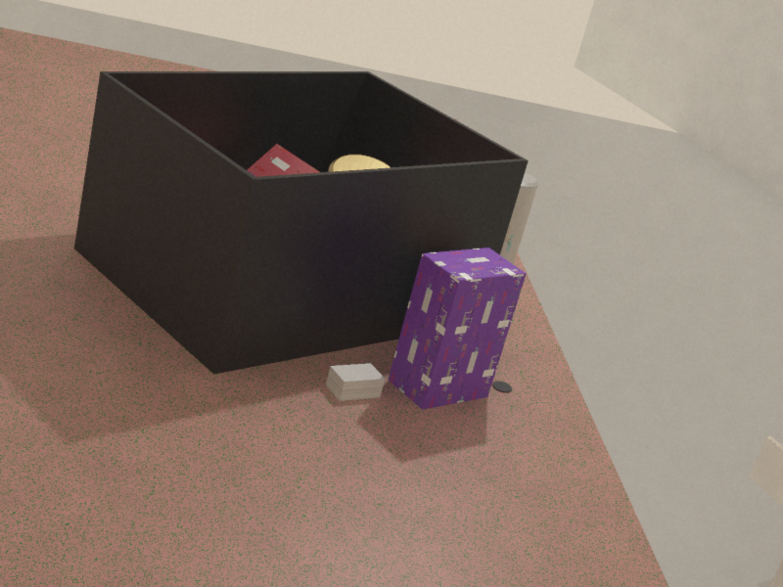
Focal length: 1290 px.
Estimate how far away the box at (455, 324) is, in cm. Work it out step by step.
Real span ≈ 17.9 cm
Edge pixels: (430, 407), (479, 248)
Span in pixels = √((479 − 430)² + (407 − 248)²) = 166 px
Distance = focal length × real span ÷ span in pixels = 1290 × 17.9 ÷ 166 = 139.1 cm
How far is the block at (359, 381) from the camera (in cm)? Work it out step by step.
Real span ≈ 6.1 cm
Edge pixels: (326, 384), (383, 380)
Span in pixels = √((383 − 326)² + (384 − 380)²) = 57 px
Distance = focal length × real span ÷ span in pixels = 1290 × 6.1 ÷ 57 = 138.1 cm
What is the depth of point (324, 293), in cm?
138.8
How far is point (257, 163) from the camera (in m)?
1.577
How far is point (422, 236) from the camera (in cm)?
145.0
